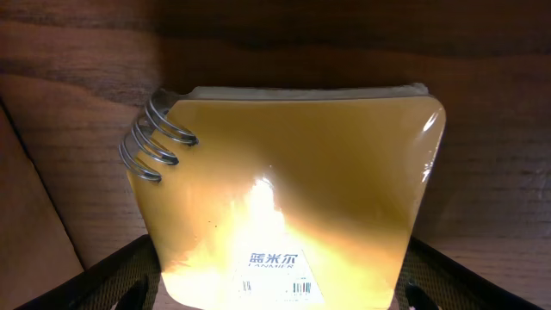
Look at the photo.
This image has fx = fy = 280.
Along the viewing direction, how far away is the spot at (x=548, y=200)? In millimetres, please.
82 millimeters.
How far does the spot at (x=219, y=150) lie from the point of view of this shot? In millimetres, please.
69 millimeters.
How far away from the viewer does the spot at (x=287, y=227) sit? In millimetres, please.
77 millimeters.
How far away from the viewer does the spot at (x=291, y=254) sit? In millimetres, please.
81 millimeters.
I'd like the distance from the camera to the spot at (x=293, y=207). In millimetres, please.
74 millimeters.
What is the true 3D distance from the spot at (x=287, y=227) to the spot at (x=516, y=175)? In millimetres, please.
67 millimeters.
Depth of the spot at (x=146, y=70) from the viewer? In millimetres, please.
75 millimeters.
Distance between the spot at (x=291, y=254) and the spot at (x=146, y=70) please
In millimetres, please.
65 millimeters.
